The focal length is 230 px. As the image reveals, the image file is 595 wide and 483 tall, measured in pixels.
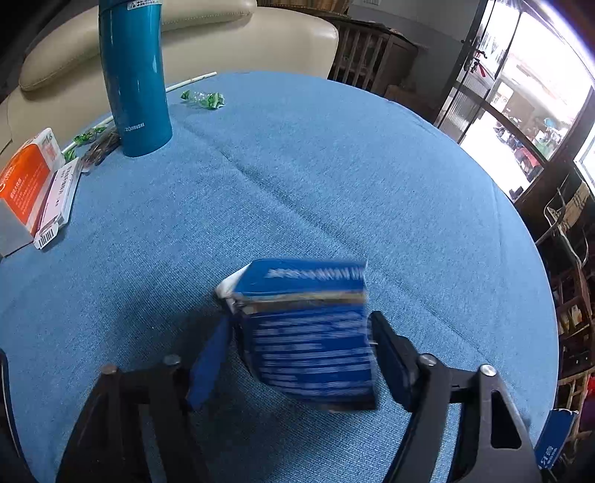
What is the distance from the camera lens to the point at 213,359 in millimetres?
84

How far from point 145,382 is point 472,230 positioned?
31.4cm

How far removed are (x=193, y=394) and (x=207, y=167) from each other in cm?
18.6

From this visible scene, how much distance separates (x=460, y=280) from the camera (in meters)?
0.169

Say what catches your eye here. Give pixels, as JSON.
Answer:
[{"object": "teal thermos", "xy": [136, 78]}]

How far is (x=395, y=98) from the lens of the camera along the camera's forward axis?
144.9 cm

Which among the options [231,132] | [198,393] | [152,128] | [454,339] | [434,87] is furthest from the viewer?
[434,87]

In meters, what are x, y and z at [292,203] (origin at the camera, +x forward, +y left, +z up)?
(0.179, 0.003, 0.042)

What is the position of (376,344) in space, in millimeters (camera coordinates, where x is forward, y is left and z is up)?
(102, -39, -44)

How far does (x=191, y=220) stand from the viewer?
15.7 centimetres

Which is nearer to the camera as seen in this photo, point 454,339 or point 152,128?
point 454,339

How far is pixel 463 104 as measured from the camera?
104.9cm

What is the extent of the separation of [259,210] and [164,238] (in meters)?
0.075

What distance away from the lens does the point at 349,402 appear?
3.65 inches

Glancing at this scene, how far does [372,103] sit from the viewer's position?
356 mm

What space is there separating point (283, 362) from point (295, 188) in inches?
5.47

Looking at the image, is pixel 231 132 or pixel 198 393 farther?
pixel 231 132

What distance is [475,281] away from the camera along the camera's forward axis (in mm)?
173
